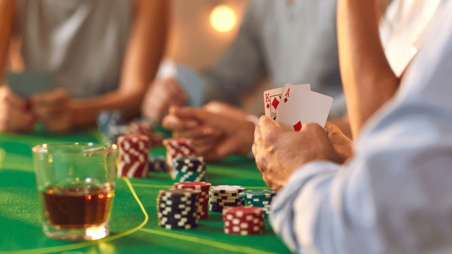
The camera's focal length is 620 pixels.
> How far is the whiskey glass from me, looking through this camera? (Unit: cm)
57.2
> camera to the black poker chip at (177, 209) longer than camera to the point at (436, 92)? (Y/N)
Y
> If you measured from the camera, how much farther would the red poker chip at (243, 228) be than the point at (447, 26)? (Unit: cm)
13.9
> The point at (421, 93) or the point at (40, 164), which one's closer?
point at (421, 93)
